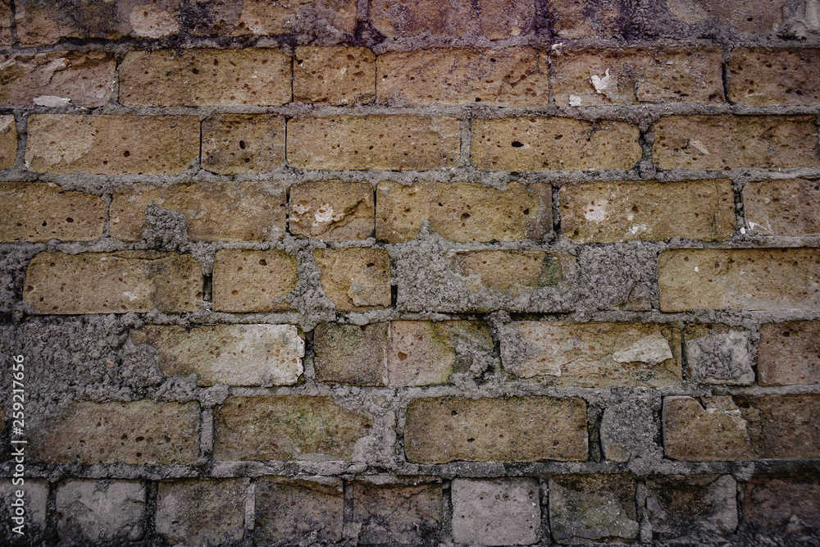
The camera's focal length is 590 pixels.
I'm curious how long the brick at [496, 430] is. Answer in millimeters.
230 mm
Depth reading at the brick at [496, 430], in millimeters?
750 mm
